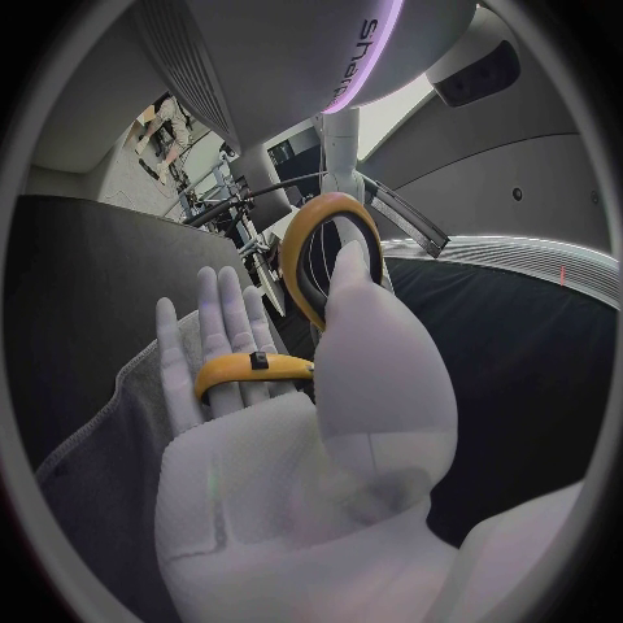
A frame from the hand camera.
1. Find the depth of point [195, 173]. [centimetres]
235.3cm
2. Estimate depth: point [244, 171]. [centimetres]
120.4cm
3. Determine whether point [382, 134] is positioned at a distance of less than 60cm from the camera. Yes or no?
No
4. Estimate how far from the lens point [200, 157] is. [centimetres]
228.6cm
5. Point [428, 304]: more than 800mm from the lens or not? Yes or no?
Yes
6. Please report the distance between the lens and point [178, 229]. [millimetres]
269mm
